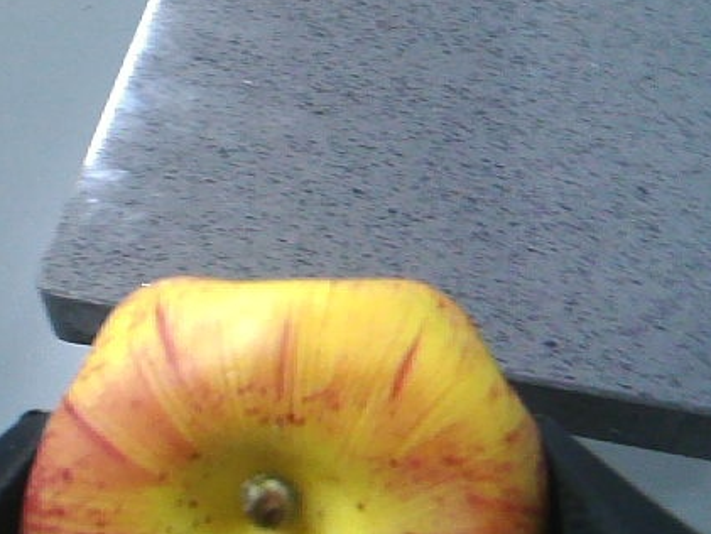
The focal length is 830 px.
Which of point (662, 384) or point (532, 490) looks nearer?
point (532, 490)

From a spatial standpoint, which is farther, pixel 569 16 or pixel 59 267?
pixel 569 16

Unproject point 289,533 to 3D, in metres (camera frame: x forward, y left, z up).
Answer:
(0.095, 0.008, -0.030)

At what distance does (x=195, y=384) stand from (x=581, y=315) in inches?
11.40

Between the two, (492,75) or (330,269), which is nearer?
(330,269)

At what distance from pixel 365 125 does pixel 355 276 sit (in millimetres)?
93

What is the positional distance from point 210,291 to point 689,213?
34.7cm

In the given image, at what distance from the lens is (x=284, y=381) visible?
0.307ft

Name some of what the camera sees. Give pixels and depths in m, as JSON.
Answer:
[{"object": "speckled grey bench", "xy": [514, 105], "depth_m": 0.434}]

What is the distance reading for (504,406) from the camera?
0.100 metres

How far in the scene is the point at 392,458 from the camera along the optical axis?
0.307 ft

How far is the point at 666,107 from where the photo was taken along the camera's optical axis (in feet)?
1.465

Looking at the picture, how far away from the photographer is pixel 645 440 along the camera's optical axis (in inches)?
14.27

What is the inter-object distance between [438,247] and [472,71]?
0.402 feet

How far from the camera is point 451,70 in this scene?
1.463 feet

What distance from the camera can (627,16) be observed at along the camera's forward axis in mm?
490

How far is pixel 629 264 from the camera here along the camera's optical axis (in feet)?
1.247

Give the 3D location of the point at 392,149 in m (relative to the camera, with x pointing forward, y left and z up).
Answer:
(0.406, -0.018, 0.057)
